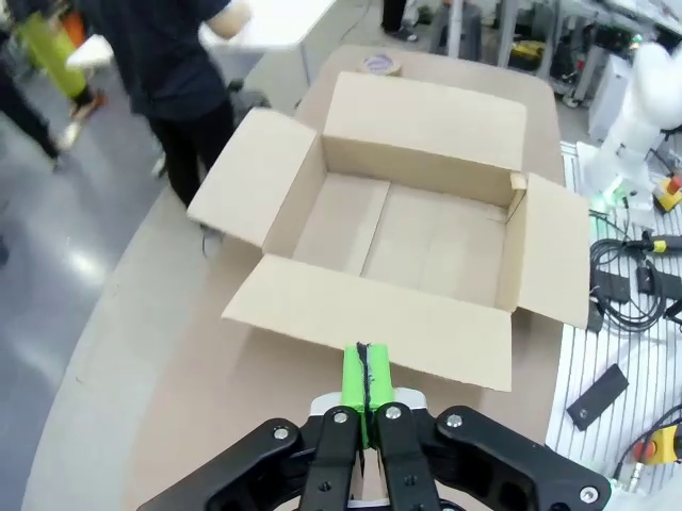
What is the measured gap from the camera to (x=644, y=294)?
27.13 inches

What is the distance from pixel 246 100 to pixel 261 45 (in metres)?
0.549

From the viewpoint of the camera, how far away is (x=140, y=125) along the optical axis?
215.6 cm

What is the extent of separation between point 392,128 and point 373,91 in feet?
0.252

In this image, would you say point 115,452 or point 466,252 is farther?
point 115,452

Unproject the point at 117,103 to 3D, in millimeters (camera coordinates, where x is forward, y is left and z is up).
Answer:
(2314, 1689, 1244)

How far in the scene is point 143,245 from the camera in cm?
170.1

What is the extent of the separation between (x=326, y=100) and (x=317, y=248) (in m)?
0.398

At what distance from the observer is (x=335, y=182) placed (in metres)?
0.709

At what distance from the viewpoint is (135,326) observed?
1.511 meters

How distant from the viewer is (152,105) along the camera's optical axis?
91.8 centimetres

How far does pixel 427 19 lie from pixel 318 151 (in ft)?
8.631

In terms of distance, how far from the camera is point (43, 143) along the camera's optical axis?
194.9cm

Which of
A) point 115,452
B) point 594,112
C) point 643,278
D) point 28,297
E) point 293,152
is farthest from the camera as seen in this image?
point 594,112

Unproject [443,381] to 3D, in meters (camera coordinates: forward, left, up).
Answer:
(0.535, -0.143, -0.161)

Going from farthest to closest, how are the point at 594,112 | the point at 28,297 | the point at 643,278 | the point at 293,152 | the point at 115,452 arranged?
the point at 594,112
the point at 28,297
the point at 115,452
the point at 643,278
the point at 293,152

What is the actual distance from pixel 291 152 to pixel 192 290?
1175mm

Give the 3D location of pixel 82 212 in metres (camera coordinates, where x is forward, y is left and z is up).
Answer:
(1.843, 1.518, 0.342)

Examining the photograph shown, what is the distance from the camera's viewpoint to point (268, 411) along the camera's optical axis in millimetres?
533

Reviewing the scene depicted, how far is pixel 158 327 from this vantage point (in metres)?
1.502

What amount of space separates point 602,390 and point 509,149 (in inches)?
19.36

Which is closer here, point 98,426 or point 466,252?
point 466,252

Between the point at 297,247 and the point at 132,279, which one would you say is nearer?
the point at 297,247
